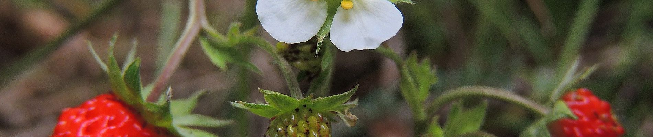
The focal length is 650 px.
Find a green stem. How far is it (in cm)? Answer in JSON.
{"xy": [487, 93], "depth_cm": 7.1}
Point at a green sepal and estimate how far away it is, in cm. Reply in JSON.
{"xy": [120, 81], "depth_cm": 6.2}
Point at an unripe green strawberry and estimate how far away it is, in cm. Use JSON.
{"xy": [301, 56], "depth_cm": 5.9}
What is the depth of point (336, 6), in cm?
5.5
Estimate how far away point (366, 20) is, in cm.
5.4
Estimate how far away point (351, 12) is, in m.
0.054
